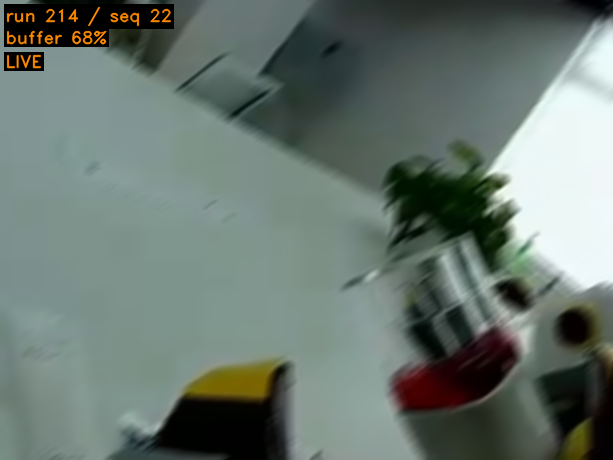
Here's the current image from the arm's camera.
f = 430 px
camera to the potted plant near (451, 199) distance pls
96.2 cm
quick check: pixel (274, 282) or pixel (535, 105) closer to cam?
pixel (274, 282)
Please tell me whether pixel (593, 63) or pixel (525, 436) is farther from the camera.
pixel (593, 63)
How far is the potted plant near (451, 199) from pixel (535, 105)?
183.3 cm
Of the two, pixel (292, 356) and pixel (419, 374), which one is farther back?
pixel (292, 356)
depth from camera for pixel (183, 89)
115.1 cm
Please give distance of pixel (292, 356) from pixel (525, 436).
33.6 cm
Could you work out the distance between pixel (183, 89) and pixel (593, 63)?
245.2 cm
